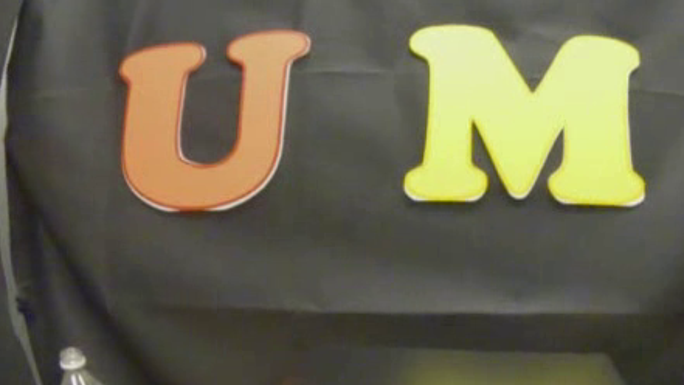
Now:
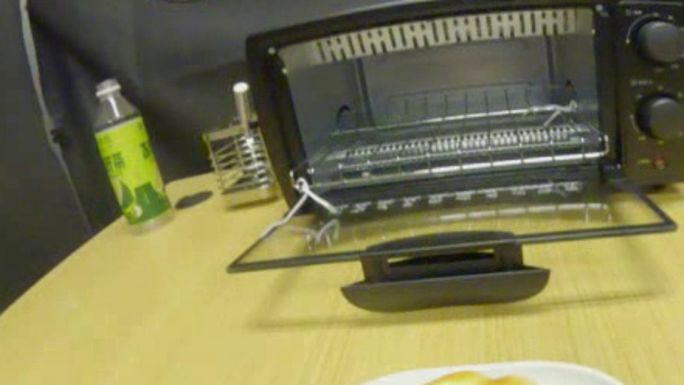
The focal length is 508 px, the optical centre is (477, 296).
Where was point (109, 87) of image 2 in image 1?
[75, 355]
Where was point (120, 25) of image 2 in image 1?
[93, 214]
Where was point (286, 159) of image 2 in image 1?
out of view
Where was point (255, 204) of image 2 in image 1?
out of view
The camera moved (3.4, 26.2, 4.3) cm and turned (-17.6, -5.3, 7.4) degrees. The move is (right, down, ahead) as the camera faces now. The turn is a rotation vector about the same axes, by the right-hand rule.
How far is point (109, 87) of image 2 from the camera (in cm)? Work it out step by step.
In image 1: (75, 355)
Lens distortion: too large to triangulate
Depth: about 40.5 cm
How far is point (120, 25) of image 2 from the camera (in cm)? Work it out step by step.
In image 1: (93, 214)
Lens distortion: too large to triangulate
Depth: about 57.6 cm
